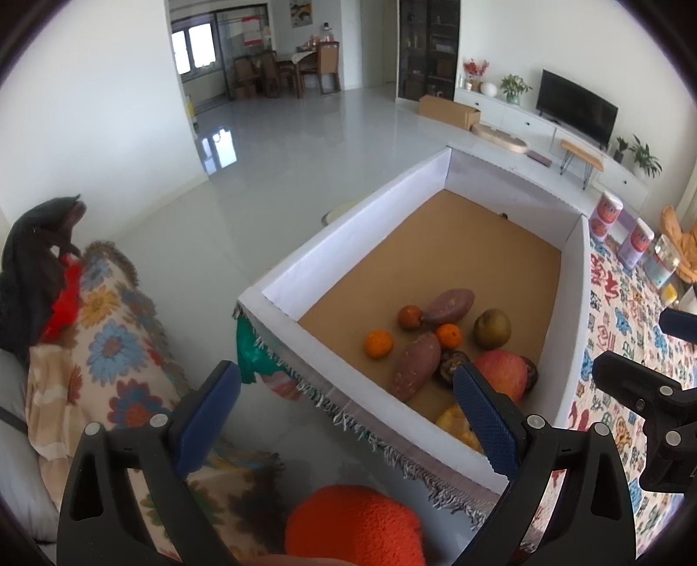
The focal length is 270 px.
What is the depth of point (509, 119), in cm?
201.9
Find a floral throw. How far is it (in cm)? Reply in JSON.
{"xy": [124, 388], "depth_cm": 33.8}
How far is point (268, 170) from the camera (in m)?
1.71
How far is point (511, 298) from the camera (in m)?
0.34
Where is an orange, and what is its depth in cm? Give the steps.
Location: (378, 342)
Edges: (367, 355), (389, 333)
Span in pixels = √((389 - 367)² + (355 - 333)²) = 31 px
Physical span ≈ 3.4 cm
Depth = focal length × physical span / span in pixels = 270 × 3.4 / 31 = 29.6 cm
